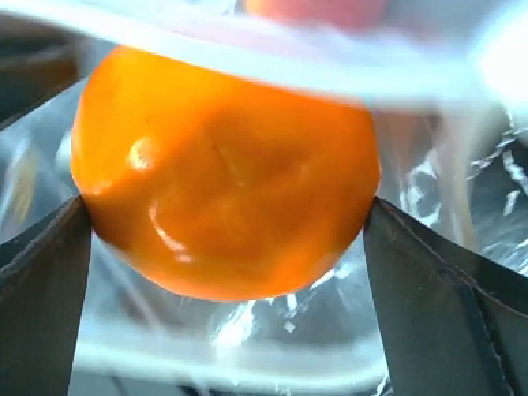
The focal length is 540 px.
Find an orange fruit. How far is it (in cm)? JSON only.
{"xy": [228, 185], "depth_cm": 12.0}
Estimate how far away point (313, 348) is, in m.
0.297
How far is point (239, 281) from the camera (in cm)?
12.6
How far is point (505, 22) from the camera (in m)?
0.229
